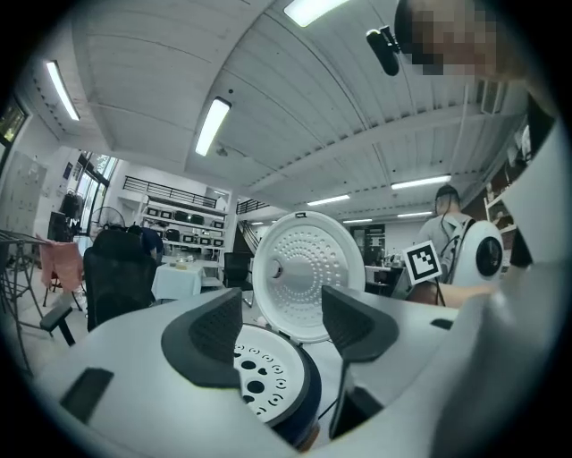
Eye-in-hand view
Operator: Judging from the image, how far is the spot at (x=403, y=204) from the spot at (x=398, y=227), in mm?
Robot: Approximately 1272 mm.
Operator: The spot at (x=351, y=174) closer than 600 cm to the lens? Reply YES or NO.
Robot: YES
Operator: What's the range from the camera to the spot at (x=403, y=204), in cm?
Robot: Its depth is about 369.5 cm.
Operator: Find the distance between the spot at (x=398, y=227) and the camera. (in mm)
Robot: 4508 mm from the camera.
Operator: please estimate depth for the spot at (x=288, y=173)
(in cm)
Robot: The camera is 271.9 cm from the spot at (x=288, y=173).
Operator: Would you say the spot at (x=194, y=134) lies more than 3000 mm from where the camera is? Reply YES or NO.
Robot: NO
